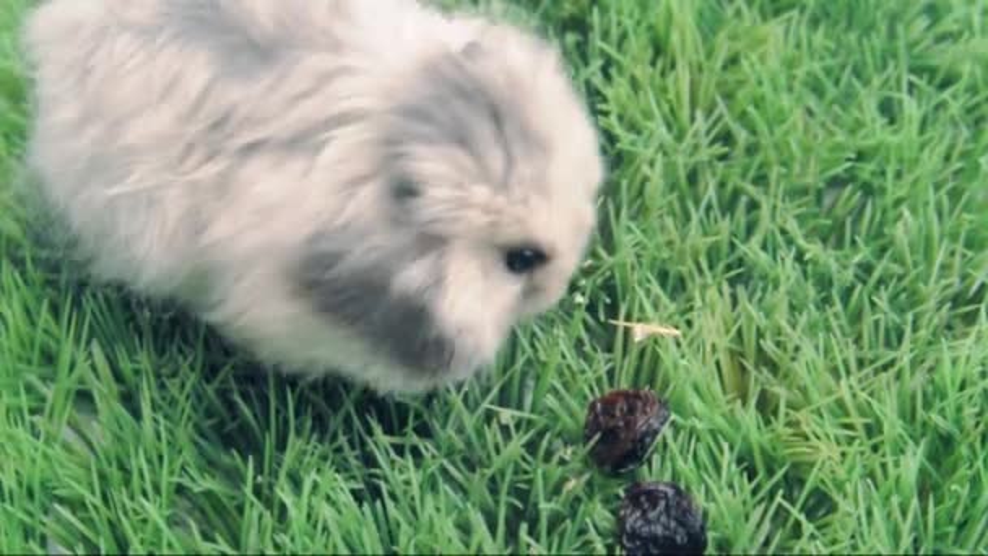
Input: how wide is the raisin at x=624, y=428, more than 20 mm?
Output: No.
